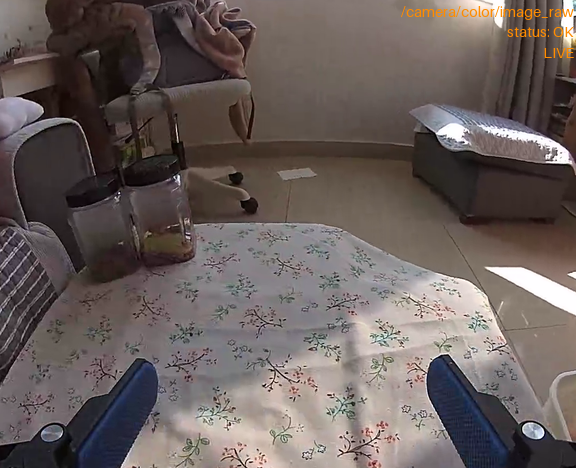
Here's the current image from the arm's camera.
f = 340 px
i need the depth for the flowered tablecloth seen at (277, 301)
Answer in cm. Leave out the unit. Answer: 43.7
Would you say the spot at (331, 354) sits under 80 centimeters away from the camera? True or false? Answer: True
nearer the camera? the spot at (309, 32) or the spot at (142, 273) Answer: spot at (142, 273)
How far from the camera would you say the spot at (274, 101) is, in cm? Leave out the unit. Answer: 175.3
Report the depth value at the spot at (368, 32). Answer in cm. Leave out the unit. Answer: 151.3
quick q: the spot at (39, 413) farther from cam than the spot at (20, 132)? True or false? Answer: False
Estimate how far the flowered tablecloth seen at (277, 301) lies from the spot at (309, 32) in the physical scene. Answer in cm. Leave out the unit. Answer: 160.5
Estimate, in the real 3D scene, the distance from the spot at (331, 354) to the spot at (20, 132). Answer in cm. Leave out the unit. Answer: 59.4
